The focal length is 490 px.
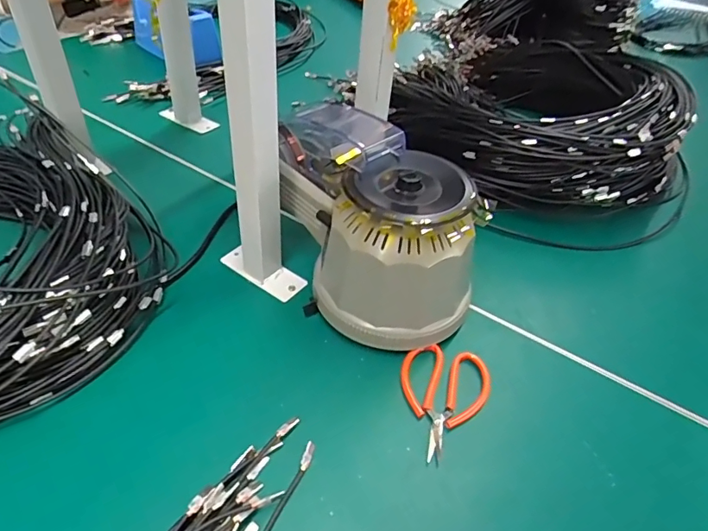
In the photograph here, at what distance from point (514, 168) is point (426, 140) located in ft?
0.451

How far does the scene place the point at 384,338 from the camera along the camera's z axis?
46.9 centimetres

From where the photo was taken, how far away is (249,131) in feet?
1.349

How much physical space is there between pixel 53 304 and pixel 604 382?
0.502 m

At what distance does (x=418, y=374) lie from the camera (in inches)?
18.12

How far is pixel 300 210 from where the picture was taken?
52.6cm

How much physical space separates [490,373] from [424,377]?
0.215ft

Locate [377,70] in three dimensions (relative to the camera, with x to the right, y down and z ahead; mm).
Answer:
(26, -212, 536)

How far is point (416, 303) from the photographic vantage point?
0.449 m

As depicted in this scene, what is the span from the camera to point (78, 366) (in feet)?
1.422

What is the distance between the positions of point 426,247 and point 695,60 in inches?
44.17

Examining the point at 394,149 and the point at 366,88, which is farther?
the point at 366,88

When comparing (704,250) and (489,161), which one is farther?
(704,250)

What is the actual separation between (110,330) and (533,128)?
1.727ft

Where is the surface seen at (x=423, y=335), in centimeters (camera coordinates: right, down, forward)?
(6.6, 6.7, 47.0)

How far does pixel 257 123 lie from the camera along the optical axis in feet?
1.334

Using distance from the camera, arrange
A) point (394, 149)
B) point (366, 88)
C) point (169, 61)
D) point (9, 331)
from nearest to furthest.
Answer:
point (9, 331)
point (394, 149)
point (366, 88)
point (169, 61)

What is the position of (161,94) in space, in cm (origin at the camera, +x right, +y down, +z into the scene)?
(-32.7, -29.1, 83.7)

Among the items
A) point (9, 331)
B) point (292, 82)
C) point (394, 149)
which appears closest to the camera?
point (9, 331)

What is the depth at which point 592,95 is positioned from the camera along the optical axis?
808mm

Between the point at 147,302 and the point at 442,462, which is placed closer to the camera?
the point at 442,462

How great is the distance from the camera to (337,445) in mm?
405

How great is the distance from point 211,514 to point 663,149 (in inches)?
25.46
